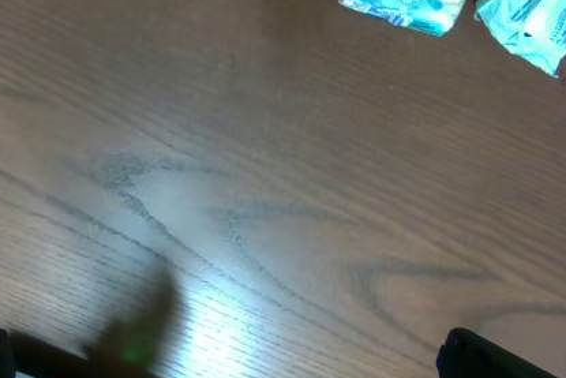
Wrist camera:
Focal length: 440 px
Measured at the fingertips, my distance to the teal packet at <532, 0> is 0.287 m.
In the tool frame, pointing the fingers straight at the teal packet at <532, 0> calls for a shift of 0.183 m right and 0.064 m up.
